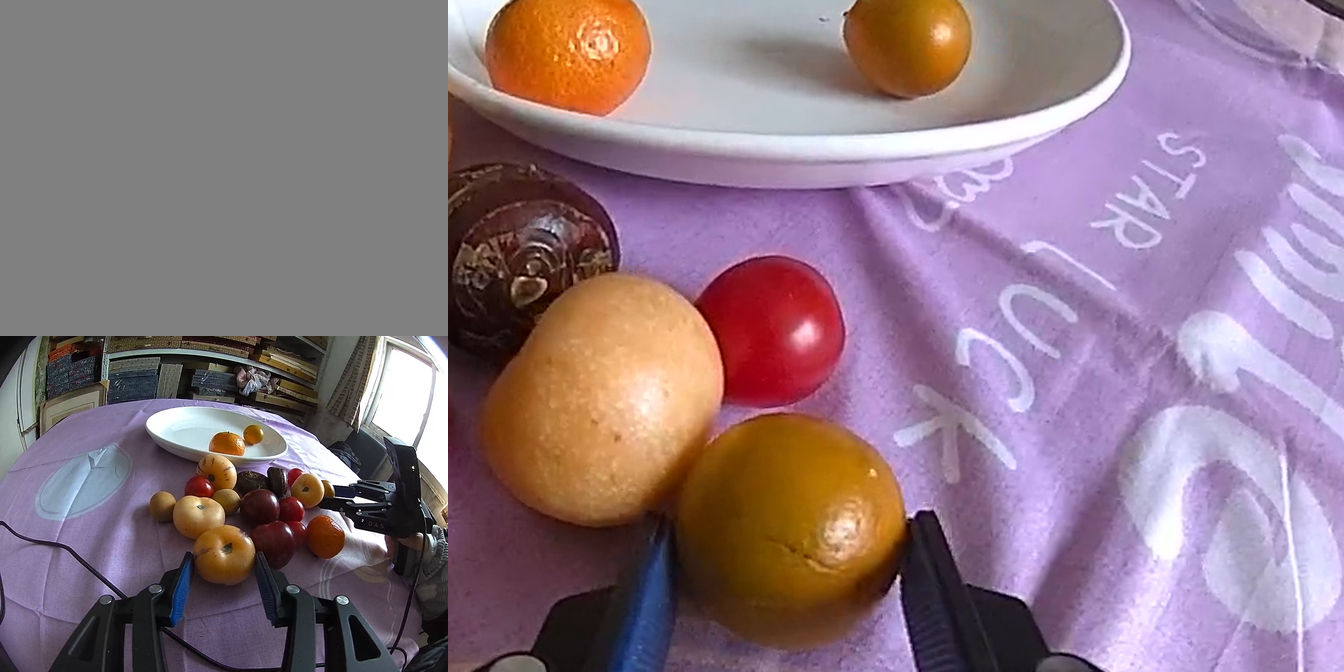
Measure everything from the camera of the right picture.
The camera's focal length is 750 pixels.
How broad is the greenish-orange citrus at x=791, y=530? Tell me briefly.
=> It measures about 3.6 centimetres.
